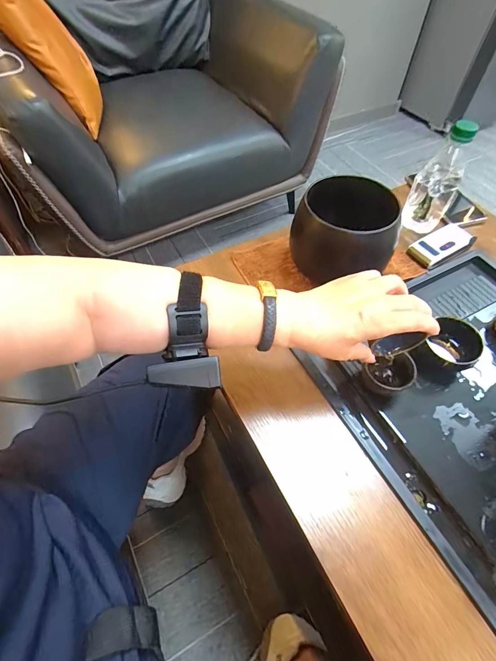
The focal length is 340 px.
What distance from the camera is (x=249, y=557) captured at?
2.486ft

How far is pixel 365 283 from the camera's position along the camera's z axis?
35.7cm

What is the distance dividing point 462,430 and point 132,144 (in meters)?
1.12

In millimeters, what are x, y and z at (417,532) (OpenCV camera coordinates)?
(173, 207, 351)

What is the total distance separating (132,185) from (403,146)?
155.1 centimetres

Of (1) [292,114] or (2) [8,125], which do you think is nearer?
(2) [8,125]

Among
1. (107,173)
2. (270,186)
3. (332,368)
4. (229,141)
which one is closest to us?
(332,368)

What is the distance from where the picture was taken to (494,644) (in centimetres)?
30.4

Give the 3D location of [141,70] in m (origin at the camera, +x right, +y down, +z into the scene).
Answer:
(-0.396, -0.968, 1.276)

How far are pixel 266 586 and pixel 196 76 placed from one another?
160.3cm

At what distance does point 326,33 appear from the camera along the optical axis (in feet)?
3.25

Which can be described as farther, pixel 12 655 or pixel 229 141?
pixel 229 141

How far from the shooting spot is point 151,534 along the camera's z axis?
2.615 ft

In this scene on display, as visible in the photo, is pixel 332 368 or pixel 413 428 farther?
pixel 332 368

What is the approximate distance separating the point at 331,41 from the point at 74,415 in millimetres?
1199

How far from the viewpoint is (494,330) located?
0.50m

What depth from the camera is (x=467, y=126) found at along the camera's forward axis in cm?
48.4

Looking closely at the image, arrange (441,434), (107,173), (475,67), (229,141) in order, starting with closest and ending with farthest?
(441,434), (107,173), (229,141), (475,67)

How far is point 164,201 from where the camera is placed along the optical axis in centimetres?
108.0

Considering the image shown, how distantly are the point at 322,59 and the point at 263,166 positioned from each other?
0.35m

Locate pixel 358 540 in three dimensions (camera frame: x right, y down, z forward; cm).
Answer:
(11.3, 21.5, 35.1)

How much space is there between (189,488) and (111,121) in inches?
43.75

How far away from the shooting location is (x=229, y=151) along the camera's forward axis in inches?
42.77
